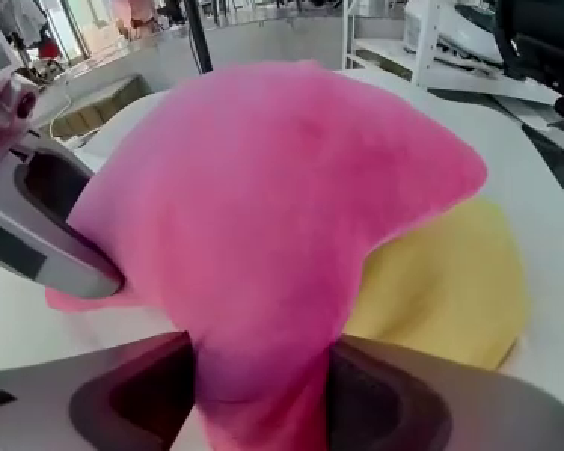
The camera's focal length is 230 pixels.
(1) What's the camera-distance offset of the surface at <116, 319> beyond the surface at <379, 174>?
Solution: 7.9cm
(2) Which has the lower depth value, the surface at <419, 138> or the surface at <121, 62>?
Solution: the surface at <419, 138>
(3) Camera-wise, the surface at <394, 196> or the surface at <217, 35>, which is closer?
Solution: the surface at <394, 196>
